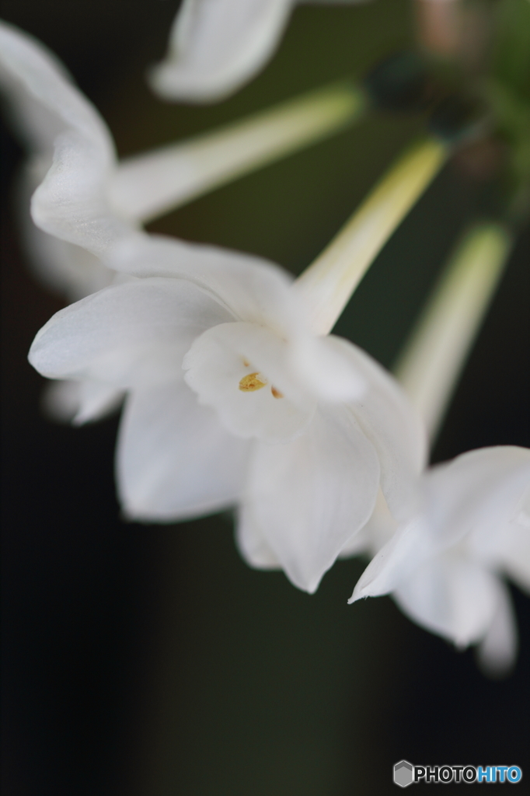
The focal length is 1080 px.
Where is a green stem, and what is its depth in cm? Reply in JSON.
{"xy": [453, 322], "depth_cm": 9.2}
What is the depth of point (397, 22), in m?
0.121
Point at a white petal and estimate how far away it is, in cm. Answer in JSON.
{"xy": [127, 333], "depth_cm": 7.3}
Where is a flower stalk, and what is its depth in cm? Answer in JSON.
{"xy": [232, 150], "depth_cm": 8.9}
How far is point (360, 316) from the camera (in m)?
0.120
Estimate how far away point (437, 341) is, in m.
0.091
